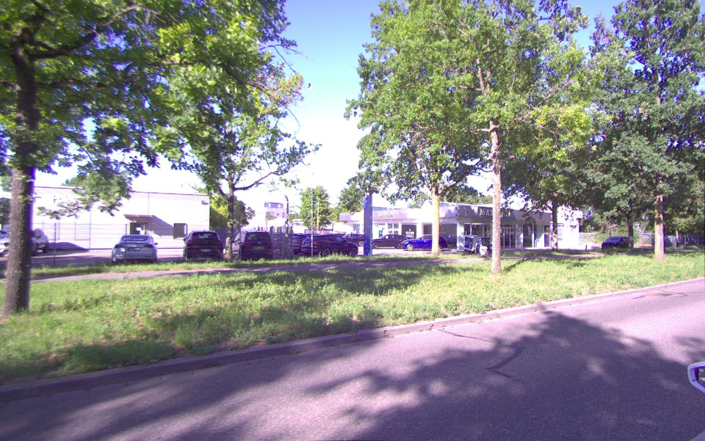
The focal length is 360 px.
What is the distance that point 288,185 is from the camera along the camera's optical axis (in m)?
16.3

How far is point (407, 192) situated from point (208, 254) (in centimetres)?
1161

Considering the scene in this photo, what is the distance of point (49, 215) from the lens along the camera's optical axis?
15.2 feet

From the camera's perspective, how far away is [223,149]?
479 cm

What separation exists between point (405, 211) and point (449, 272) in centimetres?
3223

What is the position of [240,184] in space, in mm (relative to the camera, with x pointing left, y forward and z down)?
(5254, 16511, -1695)

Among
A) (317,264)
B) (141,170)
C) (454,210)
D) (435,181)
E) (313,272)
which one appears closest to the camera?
(141,170)

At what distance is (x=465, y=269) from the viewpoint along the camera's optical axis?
38.8ft

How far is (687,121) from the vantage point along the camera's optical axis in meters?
16.9

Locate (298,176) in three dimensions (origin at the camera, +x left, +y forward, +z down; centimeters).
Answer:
(257, 1641, -202)

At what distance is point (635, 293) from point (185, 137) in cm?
1040

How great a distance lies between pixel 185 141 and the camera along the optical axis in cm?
444

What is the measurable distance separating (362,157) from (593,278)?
43.9 feet

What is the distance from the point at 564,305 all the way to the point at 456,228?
105ft

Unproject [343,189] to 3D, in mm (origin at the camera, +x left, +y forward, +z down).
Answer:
(2224, 68759, -6153)

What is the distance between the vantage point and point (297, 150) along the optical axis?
18803mm

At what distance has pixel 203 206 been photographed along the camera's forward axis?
3141 cm

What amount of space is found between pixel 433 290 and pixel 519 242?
41.4 m

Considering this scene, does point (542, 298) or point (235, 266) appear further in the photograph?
point (235, 266)

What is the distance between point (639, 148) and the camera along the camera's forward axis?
15.7 m

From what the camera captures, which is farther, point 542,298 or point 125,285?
point 125,285

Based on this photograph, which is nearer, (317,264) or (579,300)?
(579,300)

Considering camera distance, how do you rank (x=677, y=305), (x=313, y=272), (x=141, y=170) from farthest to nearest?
(x=313, y=272), (x=677, y=305), (x=141, y=170)
